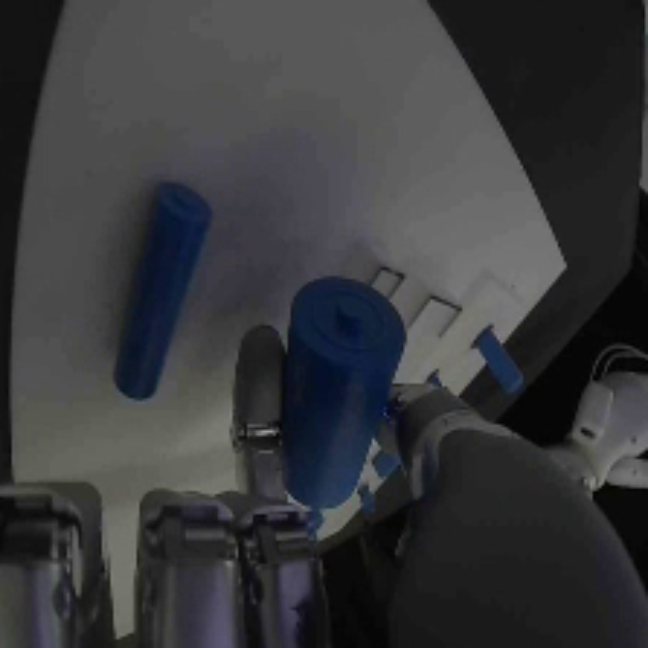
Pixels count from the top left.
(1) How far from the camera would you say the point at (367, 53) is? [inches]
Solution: 4.2 inches from the camera.
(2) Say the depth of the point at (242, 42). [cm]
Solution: Maybe 8.6 centimetres.
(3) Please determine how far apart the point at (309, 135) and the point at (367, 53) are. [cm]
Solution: About 2.5 centimetres apart.
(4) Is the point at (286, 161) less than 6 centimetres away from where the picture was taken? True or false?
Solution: False.
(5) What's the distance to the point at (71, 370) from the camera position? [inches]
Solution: Close to 4.2 inches.
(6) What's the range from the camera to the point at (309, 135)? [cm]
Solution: Maybe 11.3 centimetres.
